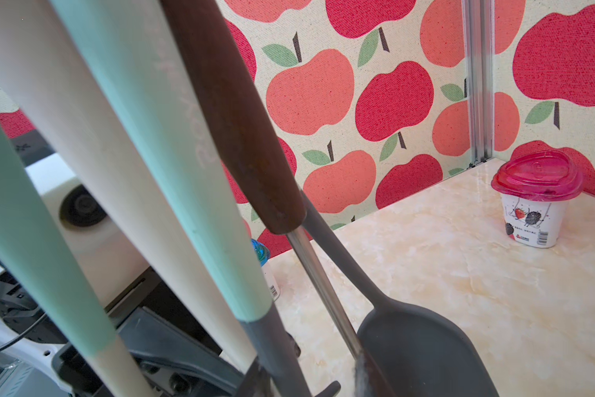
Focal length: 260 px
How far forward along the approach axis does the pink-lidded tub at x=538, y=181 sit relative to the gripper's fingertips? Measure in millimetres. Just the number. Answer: 270
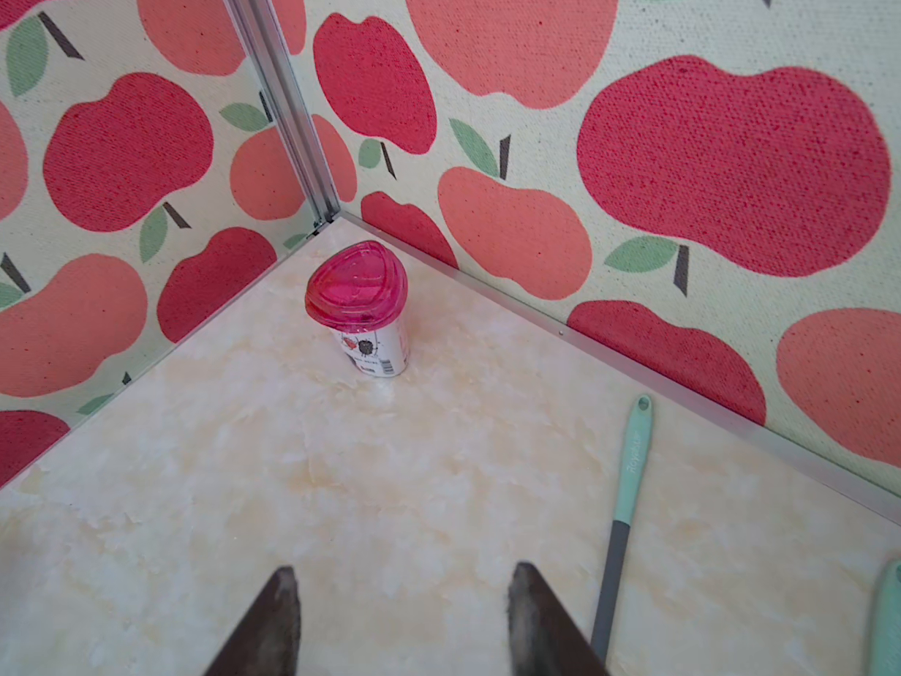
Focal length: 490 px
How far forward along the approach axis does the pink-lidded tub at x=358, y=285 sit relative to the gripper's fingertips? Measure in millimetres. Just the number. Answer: 344
